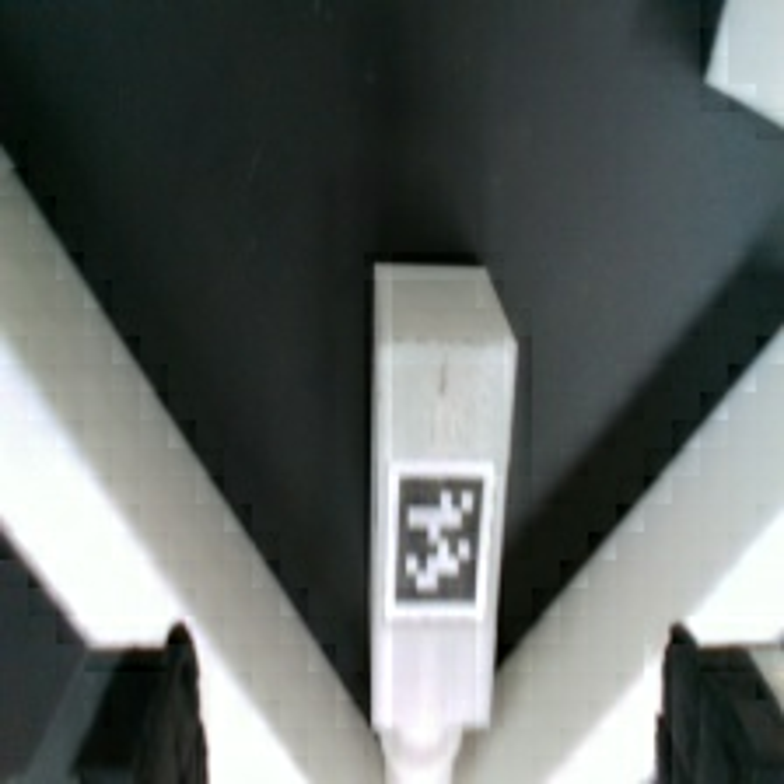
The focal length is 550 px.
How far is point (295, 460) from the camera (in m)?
0.157
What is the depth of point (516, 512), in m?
0.166
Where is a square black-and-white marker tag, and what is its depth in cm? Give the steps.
Pixel: (439, 519)
Edge pixels: (393, 540), (484, 540)
Size in the image = 484 - 393 = 91 px
True size ~ 2.1 cm
Distance from the camera = focal length * true size / size in the image = 550 * 2.1 / 91 = 12.7 cm
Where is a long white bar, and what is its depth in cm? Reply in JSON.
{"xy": [103, 498], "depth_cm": 12.1}
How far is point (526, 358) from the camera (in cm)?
15.5
